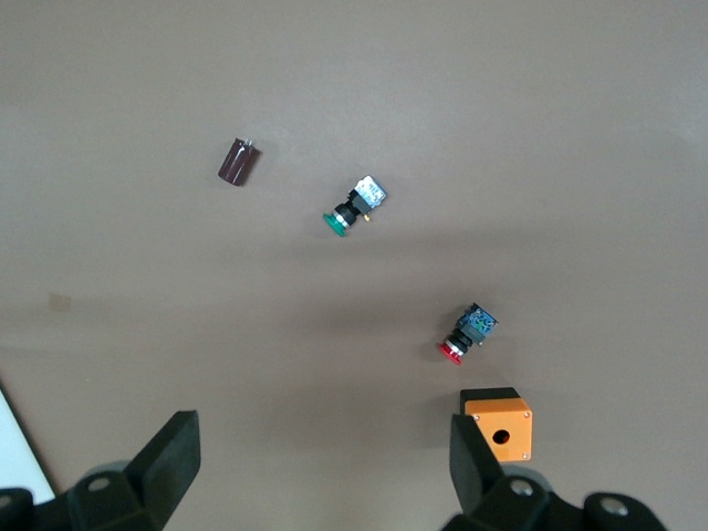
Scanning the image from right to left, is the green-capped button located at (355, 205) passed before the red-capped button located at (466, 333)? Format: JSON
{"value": "no"}

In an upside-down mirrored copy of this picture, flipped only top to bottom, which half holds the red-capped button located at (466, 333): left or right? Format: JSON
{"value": "right"}

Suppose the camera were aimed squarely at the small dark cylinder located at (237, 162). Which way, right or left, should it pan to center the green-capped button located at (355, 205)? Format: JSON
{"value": "right"}

